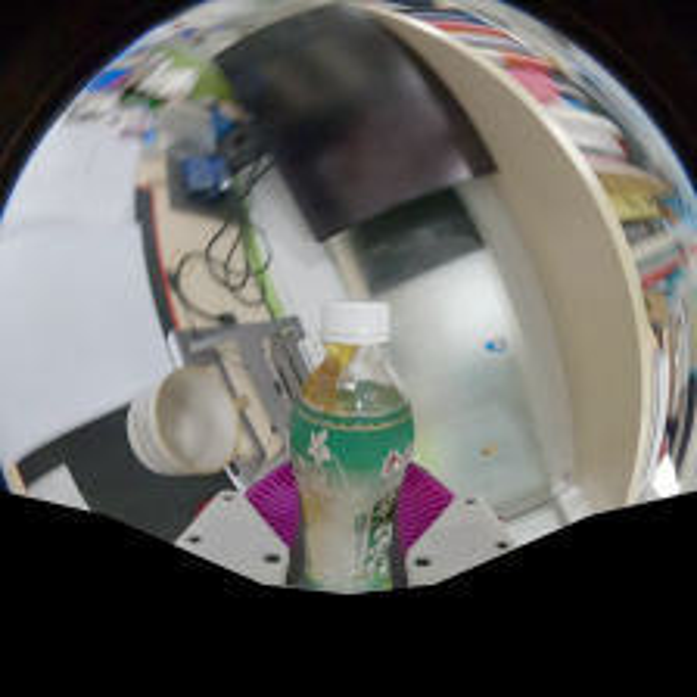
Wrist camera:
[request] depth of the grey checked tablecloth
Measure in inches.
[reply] Not in frame
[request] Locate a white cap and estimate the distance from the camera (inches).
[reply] (359, 322), 4.0 inches
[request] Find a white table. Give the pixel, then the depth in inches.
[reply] (126, 312), 8.3 inches
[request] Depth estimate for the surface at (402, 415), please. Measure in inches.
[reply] 4.1 inches
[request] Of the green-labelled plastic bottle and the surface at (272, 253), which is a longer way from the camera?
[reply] The surface at (272, 253)
